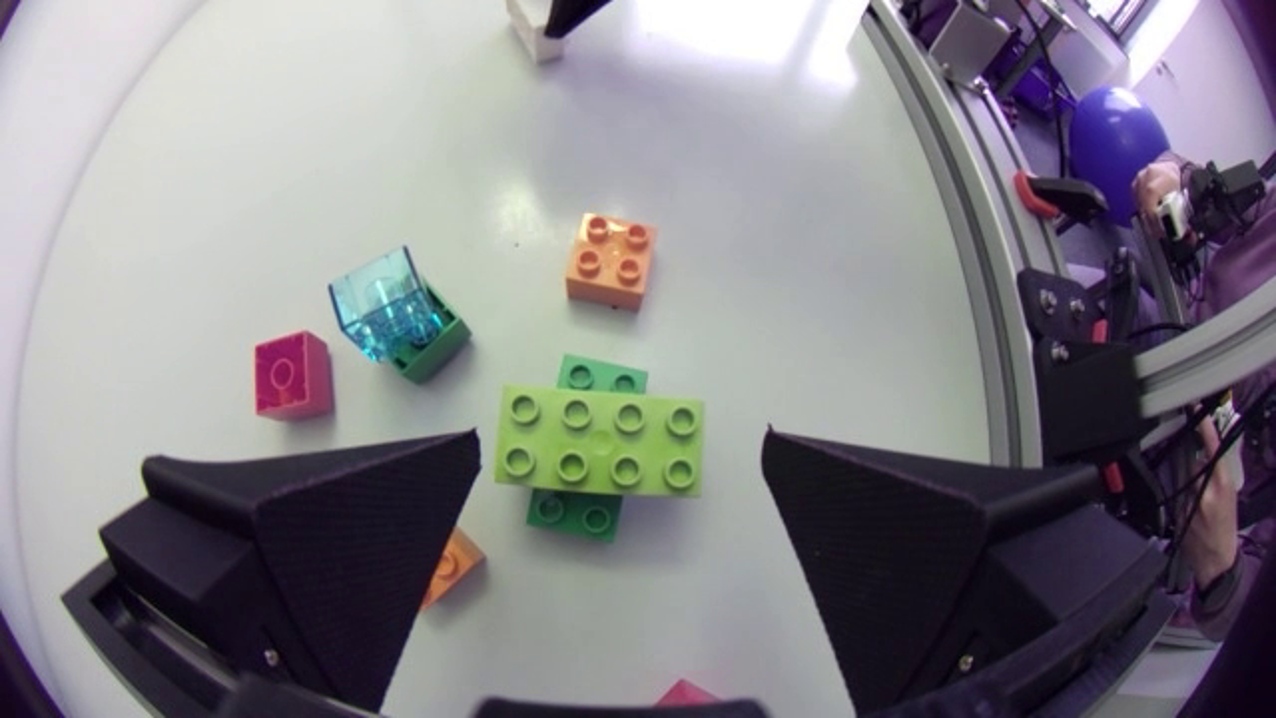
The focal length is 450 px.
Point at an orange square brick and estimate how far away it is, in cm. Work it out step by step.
Pixel: (611, 260)
Opposite edges: (571, 254), (649, 269)
Apparent size = sqrt((649 - 571)^2 + (269 - 254)^2) = 79 px
Physical size ≈ 3.1 cm
Distance from the camera = focal length * physical size / apparent size = 450 * 3.1 / 79 = 17.7 cm
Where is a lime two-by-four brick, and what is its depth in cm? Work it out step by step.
Pixel: (597, 439)
Opposite edges: (497, 436), (702, 447)
Apparent size = sqrt((702 - 497)^2 + (447 - 436)^2) = 205 px
Physical size ≈ 6.2 cm
Distance from the camera = focal length * physical size / apparent size = 450 * 6.2 / 205 = 13.6 cm
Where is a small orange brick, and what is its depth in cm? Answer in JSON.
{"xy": [457, 569], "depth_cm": 13.5}
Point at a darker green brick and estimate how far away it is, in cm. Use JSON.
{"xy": [591, 513], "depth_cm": 14.6}
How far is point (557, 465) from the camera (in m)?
0.126
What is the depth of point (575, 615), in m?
0.148
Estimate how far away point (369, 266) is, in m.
0.134
